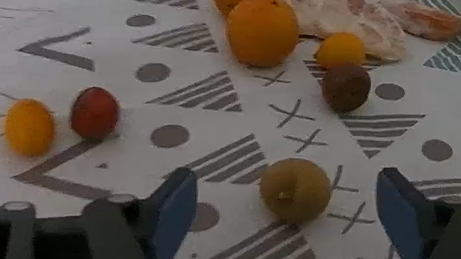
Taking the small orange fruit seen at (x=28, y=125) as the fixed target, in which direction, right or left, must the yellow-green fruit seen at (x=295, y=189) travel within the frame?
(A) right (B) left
(B) left
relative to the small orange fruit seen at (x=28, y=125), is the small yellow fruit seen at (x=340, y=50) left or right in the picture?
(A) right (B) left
(A) right
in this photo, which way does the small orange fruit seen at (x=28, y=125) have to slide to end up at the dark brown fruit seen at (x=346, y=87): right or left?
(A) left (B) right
(B) right
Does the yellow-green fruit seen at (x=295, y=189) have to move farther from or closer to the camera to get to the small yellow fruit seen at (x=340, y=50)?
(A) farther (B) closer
(A) farther
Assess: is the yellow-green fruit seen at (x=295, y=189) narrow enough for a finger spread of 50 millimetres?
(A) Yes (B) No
(A) Yes
